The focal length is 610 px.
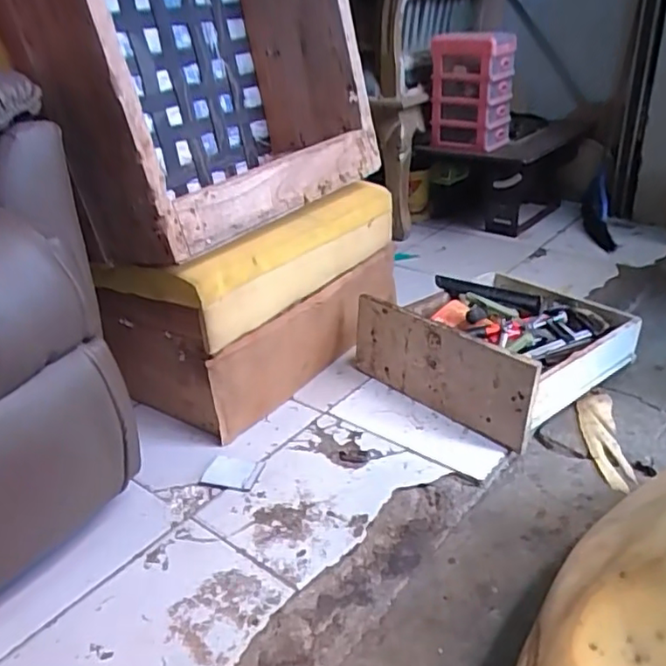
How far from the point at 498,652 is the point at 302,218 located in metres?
0.70

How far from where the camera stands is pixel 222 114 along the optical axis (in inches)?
45.81

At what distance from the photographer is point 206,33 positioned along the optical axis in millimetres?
1116

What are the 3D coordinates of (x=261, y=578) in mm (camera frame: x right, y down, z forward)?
(-88, 303, 759)

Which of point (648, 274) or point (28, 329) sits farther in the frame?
point (648, 274)

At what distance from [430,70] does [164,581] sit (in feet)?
5.00

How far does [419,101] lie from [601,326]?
92.5 cm

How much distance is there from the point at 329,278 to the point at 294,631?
0.59 metres

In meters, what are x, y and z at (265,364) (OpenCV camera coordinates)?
(-0.112, 0.053, 1.012)

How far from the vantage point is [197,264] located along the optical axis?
0.86 meters

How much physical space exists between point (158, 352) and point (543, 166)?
136.6 centimetres

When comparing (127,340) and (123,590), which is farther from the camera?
(127,340)

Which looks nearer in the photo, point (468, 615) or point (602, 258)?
point (468, 615)

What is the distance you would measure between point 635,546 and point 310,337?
624mm

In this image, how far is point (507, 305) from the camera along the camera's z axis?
1169mm

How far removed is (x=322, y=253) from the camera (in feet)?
3.52

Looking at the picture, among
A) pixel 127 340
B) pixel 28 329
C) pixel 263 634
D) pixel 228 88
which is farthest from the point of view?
pixel 228 88

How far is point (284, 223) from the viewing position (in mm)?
1016

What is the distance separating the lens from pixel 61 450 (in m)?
0.74

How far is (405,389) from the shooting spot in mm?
1069

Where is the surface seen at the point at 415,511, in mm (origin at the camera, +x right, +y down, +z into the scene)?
(116, 250, 858)

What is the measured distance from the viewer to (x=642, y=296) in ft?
4.60

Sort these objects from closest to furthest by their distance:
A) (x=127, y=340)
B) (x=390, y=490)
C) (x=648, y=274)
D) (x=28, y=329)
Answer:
(x=28, y=329) → (x=390, y=490) → (x=127, y=340) → (x=648, y=274)
